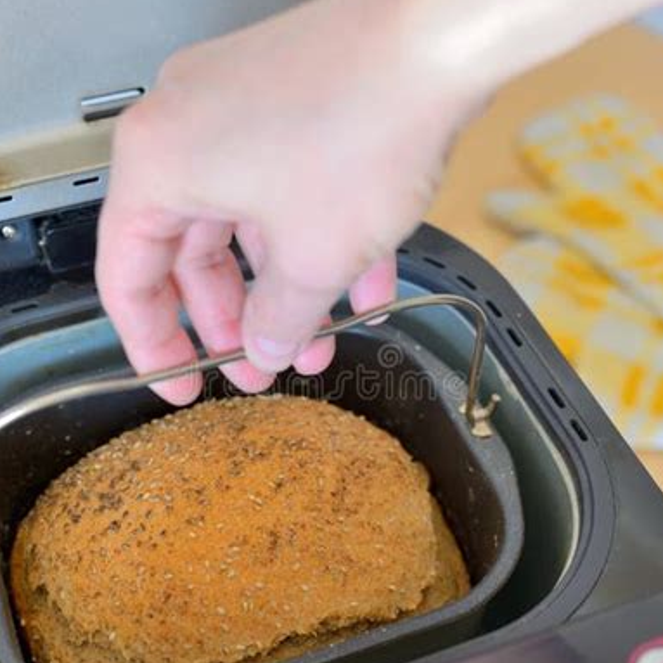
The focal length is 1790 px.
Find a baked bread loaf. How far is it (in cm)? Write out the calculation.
Pixel: (225, 549)
Endpoints: (14, 601), (430, 494)
Apparent size = sqrt((430 - 14)^2 + (601 - 494)^2) = 430 px
Actual size ≈ 13.9 cm
Depth = focal length * actual size / apparent size = 1790 * 13.9 / 430 = 57.9 cm
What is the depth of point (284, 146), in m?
0.44
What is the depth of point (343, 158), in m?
0.43
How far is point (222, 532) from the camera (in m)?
0.58
